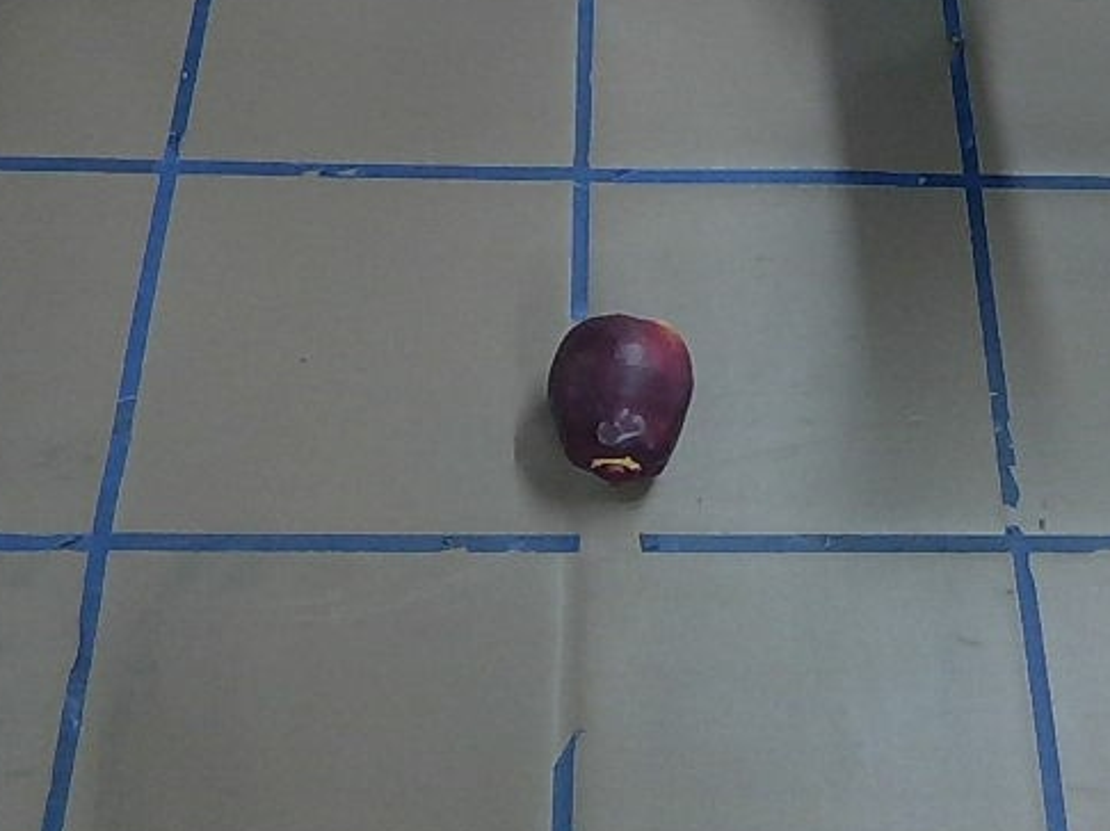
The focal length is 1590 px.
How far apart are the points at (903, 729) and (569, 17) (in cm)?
49.6
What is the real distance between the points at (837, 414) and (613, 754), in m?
0.227
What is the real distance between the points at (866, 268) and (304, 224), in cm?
33.5
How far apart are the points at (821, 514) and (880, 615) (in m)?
0.063
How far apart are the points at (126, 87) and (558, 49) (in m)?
0.268
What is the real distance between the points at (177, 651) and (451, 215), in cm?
29.4
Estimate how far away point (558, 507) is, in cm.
86.0
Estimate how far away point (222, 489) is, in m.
0.863
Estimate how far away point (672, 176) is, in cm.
97.1
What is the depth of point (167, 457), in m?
0.867
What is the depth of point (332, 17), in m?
1.029
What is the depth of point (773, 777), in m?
0.799
